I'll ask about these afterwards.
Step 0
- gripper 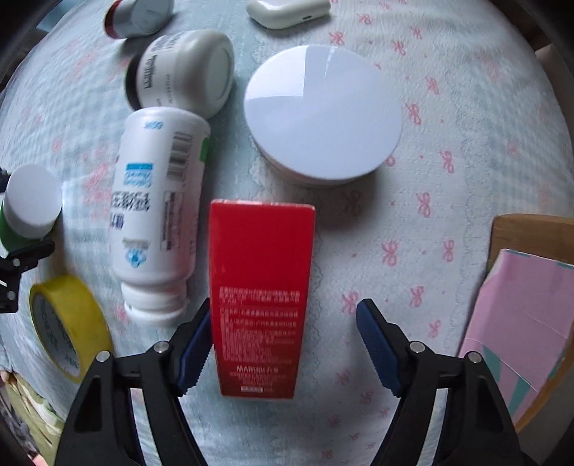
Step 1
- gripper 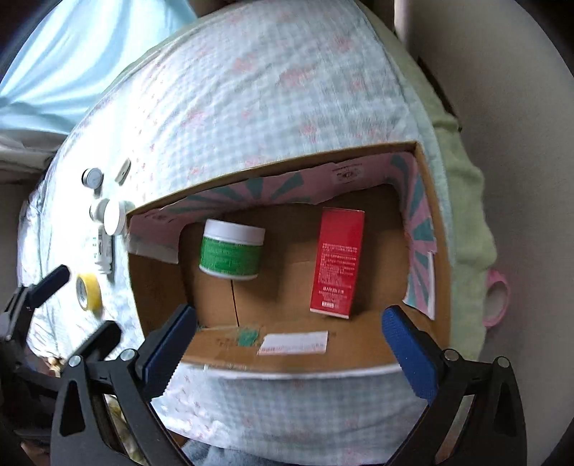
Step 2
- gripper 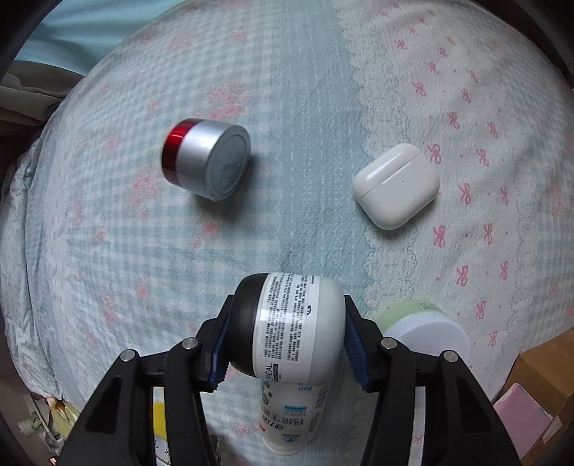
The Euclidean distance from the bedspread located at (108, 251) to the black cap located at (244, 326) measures 215 mm.
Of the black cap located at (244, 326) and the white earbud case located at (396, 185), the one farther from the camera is the white earbud case.
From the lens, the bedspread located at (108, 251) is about 187 mm away.
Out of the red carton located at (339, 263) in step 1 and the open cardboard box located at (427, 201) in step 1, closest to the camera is the open cardboard box.
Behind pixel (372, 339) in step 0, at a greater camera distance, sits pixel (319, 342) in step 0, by 25 mm.
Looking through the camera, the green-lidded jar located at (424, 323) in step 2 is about 97 mm away.
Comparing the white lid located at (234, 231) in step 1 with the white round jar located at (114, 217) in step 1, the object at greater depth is the white round jar.
